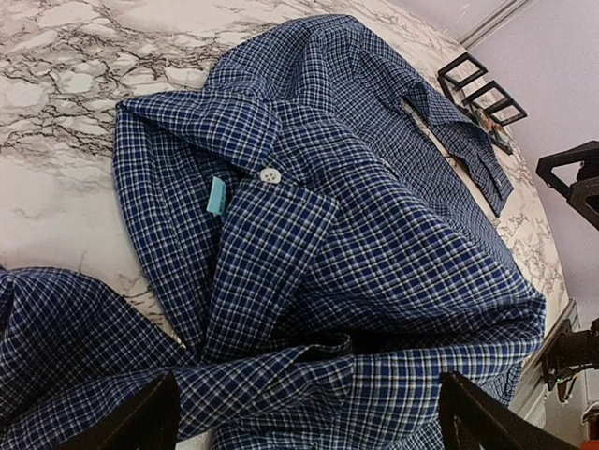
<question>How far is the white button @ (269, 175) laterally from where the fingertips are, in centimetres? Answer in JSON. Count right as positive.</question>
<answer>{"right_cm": -2.2}</answer>
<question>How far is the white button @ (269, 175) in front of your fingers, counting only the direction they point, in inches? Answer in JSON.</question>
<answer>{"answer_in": 4.3}</answer>
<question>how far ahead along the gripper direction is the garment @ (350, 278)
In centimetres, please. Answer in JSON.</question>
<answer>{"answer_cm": 6.3}</answer>
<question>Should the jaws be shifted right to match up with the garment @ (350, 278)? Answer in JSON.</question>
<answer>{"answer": true}</answer>
